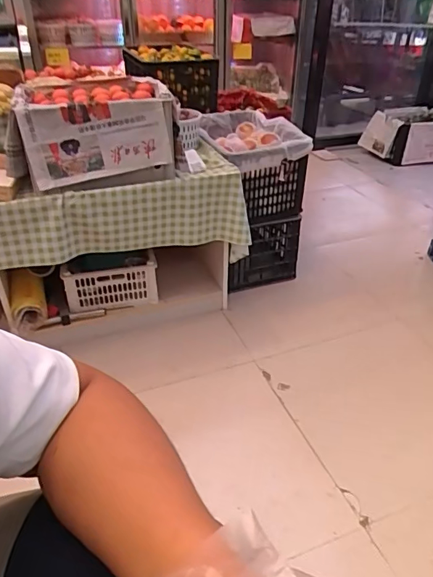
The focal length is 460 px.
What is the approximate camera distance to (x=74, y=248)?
1.311 metres

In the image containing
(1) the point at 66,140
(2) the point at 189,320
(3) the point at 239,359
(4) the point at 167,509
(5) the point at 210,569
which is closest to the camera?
(5) the point at 210,569

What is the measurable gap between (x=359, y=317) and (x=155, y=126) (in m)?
0.969

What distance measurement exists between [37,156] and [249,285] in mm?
911

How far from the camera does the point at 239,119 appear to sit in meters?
1.868

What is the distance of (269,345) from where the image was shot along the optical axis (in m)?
1.509

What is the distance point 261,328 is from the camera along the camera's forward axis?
1.590 metres

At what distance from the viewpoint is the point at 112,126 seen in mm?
1232

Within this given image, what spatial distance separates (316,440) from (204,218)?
732 millimetres

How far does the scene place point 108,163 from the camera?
1.267m

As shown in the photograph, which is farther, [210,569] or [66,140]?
[66,140]

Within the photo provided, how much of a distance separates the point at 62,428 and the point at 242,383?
1.125 metres

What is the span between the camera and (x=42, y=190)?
1.227m

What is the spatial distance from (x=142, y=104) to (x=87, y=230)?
382 mm

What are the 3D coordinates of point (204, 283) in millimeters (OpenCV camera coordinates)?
(-43, -19, 1634)

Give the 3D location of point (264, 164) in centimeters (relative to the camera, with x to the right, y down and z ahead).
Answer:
(16.1, -41.9, 153.7)

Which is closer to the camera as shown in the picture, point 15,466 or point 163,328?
point 15,466

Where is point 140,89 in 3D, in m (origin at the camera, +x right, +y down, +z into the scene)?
(-0.224, -0.587, 1.340)

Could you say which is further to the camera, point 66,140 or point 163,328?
point 163,328

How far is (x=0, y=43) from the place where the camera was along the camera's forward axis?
2.277m

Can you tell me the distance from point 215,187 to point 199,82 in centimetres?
73.6

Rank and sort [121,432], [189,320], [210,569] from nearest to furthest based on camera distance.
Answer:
[210,569], [121,432], [189,320]

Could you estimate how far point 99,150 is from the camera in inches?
49.12
